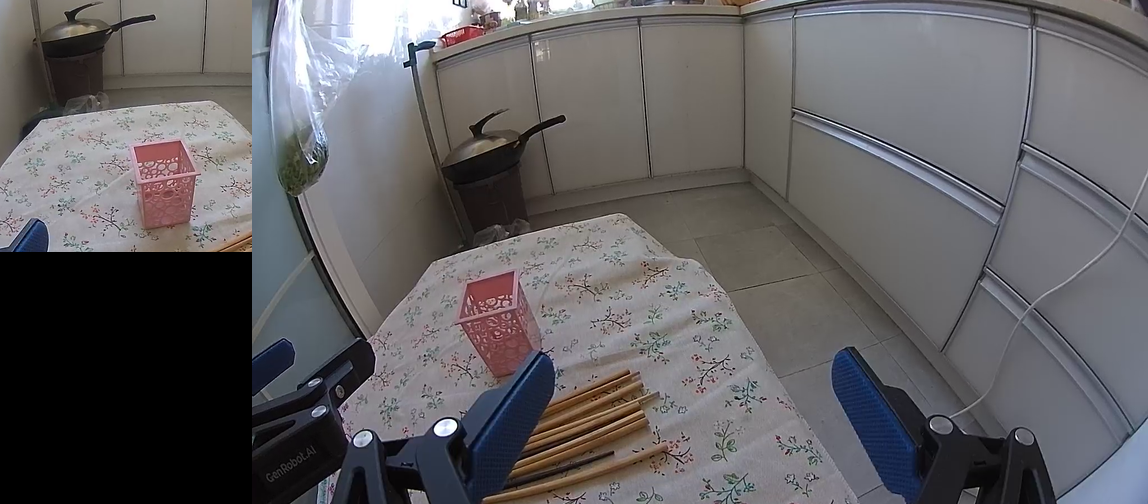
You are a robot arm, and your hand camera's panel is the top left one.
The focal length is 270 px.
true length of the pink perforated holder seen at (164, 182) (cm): 12.3
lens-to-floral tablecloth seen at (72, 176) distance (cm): 46.6
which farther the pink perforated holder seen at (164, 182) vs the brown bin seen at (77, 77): brown bin
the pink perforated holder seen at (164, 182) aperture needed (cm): 7.5
